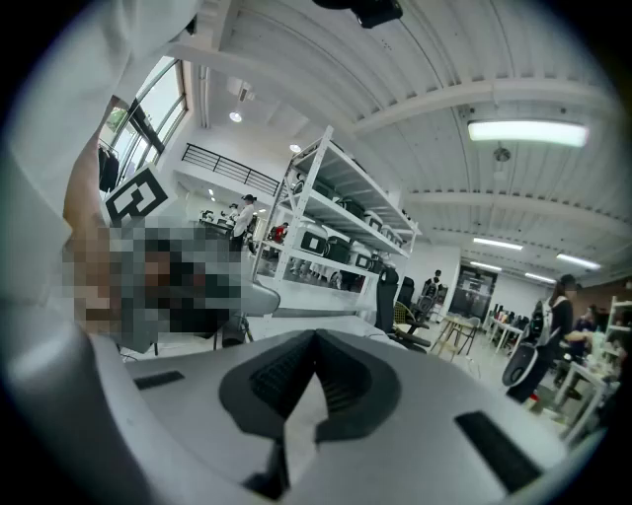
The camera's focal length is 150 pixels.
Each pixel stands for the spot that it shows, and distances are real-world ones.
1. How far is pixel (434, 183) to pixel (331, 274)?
3.56 m.
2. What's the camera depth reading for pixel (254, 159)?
5.28 m.
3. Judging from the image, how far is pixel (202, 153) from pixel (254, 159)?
2.20 m.
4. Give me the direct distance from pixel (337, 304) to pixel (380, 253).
1.46 m.
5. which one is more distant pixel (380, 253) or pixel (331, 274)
Pixel (331, 274).
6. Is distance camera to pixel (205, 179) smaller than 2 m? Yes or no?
No.
